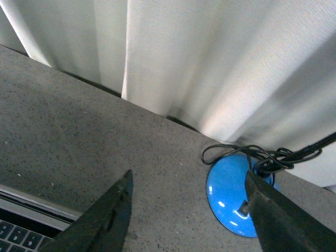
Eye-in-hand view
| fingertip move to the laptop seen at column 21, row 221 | 19.7 cm to the left; 16.6 cm down; 9.4 cm forward |
